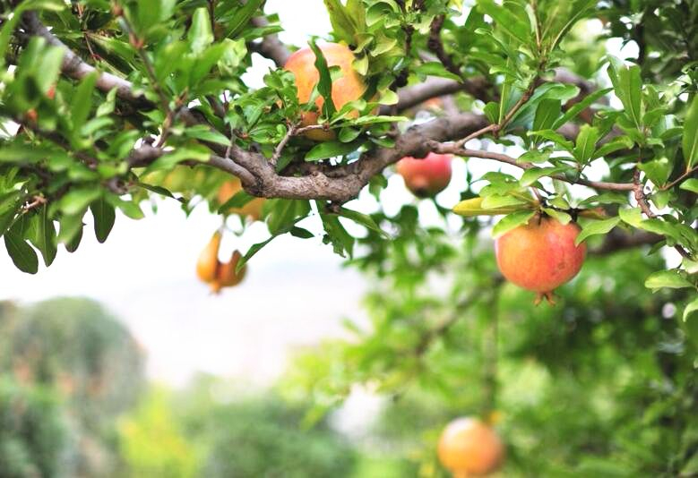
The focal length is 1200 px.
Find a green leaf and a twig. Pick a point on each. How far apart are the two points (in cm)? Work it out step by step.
Green leaf: at (323, 81), depth ≈ 103.8 cm
Twig: at (528, 166), depth ≈ 105.1 cm
Difference across the image ≈ 19.4 cm
Depth difference = 105.1 − 103.8 = 1.3 cm
Distance = √(difference across the image² + depth difference²) = √(19.4² + 1.3²) = 19.4 cm
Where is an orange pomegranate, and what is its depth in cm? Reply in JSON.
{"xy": [312, 77], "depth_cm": 109.0}
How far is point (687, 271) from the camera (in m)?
0.981
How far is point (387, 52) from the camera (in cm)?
107.9
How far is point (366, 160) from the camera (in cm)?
111.9
